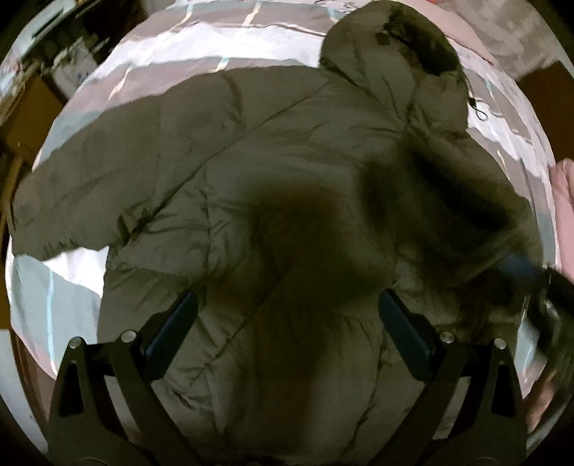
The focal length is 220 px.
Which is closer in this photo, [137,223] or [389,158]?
[137,223]

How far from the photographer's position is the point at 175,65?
27.2cm

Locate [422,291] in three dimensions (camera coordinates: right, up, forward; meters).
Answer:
(0.152, -0.071, 0.207)

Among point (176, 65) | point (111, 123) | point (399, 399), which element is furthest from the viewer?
point (176, 65)

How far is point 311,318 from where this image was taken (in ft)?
0.61

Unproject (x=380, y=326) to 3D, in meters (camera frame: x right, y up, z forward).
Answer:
(0.093, -0.098, 0.191)

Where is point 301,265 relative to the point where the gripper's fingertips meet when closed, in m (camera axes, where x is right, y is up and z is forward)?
(0.014, 0.000, 0.071)

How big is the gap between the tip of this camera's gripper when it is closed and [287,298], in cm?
6.7

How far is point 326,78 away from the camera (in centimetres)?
24.2

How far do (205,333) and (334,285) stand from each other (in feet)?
0.41

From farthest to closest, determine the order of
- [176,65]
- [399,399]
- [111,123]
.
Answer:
[176,65] > [111,123] > [399,399]

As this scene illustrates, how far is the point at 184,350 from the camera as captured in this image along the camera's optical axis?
0.519ft

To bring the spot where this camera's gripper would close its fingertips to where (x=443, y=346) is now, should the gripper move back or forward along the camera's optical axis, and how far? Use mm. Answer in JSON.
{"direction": "back", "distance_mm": 72}

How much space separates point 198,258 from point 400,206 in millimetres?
221

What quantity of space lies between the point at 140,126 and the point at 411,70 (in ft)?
1.19

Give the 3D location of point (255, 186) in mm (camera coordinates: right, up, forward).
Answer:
(-31, 41, 211)

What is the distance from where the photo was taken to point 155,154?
0.648ft

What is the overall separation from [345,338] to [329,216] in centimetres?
12.0

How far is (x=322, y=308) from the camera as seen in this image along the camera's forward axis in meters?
0.19

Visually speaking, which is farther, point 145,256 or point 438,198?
point 438,198

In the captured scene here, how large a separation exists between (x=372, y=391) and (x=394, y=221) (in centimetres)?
18.4

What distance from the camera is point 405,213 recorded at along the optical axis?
23.1 cm

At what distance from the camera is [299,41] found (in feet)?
1.00

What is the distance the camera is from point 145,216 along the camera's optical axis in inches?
7.37

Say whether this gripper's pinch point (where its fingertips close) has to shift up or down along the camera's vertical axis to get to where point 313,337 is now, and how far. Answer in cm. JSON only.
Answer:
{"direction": "down", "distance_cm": 6.3}

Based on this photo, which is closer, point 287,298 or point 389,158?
point 287,298

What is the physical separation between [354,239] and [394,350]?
126 millimetres
